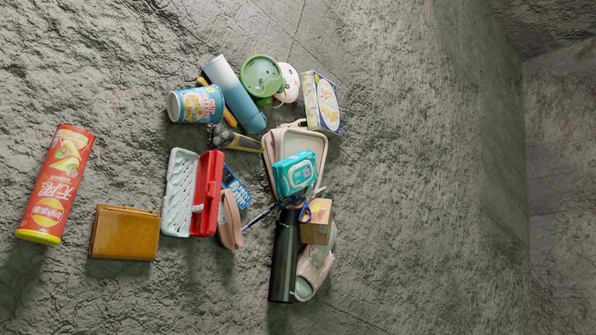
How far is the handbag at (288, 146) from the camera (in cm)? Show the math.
Edges: (277, 128), (277, 199)
Physical span parallel to the image plane ≈ 20.1 cm
Span in pixels = 199 - 128 = 71 px
Focal length ≈ 430 px
Distance = focal length × physical span / span in pixels = 430 × 20.1 / 71 = 121.7 cm
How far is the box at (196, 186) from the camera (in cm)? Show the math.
Edges: (193, 152), (182, 237)
Physical span parallel to the image plane ≈ 19.2 cm
Span in pixels = √((193 - 182)² + (237 - 152)²) = 86 px
Distance = focal length × physical span / span in pixels = 430 × 19.2 / 86 = 96.0 cm
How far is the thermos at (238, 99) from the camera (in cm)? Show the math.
Edges: (211, 60), (259, 131)
Physical span parallel to the image plane ≈ 22.4 cm
Span in pixels = √((259 - 211)² + (131 - 60)²) = 86 px
Distance = focal length × physical span / span in pixels = 430 × 22.4 / 86 = 112.0 cm
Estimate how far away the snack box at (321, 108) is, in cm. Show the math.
Edges: (316, 72), (326, 136)
Physical span parallel to the image plane ≈ 20.1 cm
Span in pixels = √((326 - 316)² + (136 - 72)²) = 65 px
Distance = focal length × physical span / span in pixels = 430 × 20.1 / 65 = 133.0 cm
